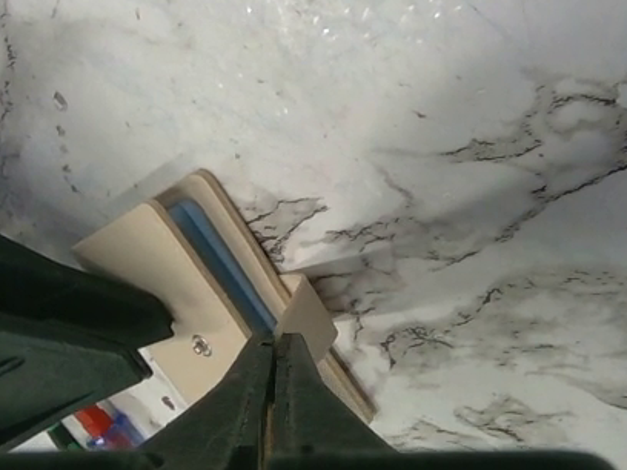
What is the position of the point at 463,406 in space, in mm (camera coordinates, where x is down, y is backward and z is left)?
(53, -183, -46)

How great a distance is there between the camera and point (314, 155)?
0.16 m

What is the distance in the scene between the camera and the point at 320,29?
0.14 metres

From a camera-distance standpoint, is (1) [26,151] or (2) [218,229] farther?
(1) [26,151]

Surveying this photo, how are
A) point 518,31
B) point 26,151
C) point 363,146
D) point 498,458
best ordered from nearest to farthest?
1. point 498,458
2. point 518,31
3. point 363,146
4. point 26,151

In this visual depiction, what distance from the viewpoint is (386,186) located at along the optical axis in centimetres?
15.3

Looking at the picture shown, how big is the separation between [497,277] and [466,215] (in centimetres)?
1.8

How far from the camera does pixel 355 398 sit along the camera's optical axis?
20.3 cm

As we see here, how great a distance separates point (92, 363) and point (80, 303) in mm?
31

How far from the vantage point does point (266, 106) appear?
0.16 m

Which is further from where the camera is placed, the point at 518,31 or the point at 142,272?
the point at 142,272

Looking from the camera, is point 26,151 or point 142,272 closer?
point 142,272

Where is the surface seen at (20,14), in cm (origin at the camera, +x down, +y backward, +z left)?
(-6.8, -18.7, 9.1)

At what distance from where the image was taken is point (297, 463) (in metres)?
0.03

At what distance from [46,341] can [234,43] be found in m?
0.10

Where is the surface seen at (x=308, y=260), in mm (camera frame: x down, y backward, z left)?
(8, -182, 2)

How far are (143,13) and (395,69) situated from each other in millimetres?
73

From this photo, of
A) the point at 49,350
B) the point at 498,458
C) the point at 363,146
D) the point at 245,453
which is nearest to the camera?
the point at 498,458

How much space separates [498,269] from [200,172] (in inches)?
3.60

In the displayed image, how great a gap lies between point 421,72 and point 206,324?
0.361ft

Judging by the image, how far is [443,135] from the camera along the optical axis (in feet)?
0.45

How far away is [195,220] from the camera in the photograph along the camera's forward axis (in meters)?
0.19

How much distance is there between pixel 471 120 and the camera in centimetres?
13.2
